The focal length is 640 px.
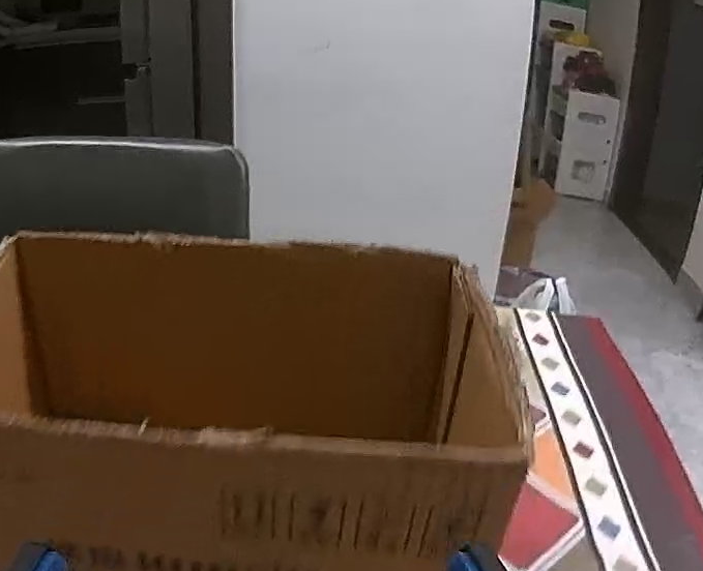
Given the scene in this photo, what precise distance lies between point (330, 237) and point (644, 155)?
243.3 centimetres

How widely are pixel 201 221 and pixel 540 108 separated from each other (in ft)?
10.967

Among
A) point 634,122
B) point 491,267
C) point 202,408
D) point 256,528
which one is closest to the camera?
point 256,528

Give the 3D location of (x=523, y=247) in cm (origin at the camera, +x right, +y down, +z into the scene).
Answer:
(51.1, -12.0, 185.3)

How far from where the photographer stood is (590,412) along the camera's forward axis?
0.459 meters

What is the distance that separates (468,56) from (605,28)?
103.71 inches

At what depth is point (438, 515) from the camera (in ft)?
0.607

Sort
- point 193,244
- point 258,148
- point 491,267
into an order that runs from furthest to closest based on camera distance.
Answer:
point 491,267, point 258,148, point 193,244

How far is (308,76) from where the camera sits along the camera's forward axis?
1234mm

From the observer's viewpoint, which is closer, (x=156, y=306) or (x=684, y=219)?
(x=156, y=306)

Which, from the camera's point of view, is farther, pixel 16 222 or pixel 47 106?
pixel 47 106

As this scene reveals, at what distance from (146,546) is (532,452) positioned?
0.130m

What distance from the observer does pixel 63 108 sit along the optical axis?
312.9 cm

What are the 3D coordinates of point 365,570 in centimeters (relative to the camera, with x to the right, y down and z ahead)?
(0.7, 9.4, 19.7)

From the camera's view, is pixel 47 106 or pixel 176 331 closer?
pixel 176 331

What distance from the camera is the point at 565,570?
31.8 centimetres

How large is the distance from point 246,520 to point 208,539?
17 mm

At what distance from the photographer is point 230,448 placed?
0.569ft

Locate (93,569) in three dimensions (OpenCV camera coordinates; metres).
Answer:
(-0.093, 0.103, 0.202)

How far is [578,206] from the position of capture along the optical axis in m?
3.265

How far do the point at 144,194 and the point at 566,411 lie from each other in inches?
18.35

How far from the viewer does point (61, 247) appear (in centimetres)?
30.0

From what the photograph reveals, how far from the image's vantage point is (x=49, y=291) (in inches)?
12.19
